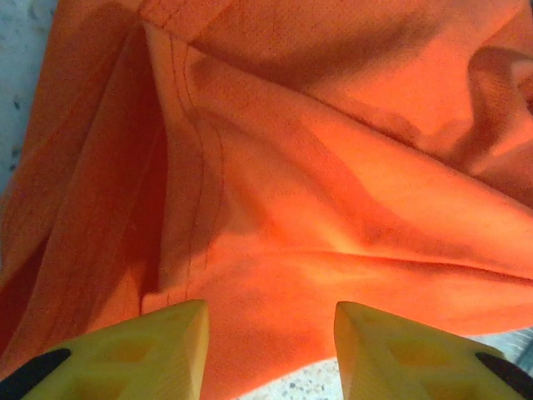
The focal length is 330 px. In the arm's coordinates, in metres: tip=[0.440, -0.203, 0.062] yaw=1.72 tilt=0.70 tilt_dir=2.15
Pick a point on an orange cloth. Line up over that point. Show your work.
Orange cloth: at (275, 160)
Spot straight below the gripper: (215, 277)
Gap right in the picture ≈ 0.021 m
Gap up in the picture ≈ 0.043 m
Picture right, in the arm's axes = (cos(yaw), sin(yaw)) = (cos(1.72), sin(1.72)) = (-0.149, 0.989)
Picture up, in the arm's axes = (-sin(yaw), cos(yaw)) = (-0.989, -0.149)
Move = gap right * picture right + gap up * picture up = 0.021 * (-0.149, 0.989) + 0.043 * (-0.989, -0.149) = (-0.046, 0.014) m
Goal = tip + move = (0.440, -0.203) + (-0.046, 0.014) = (0.394, -0.189) m
Length of the move = sqrt((-0.046)^2 + 0.014^2) = 0.048 m
Lined up before moving (within 0.02 m)? 0.048 >= 0.02, so no
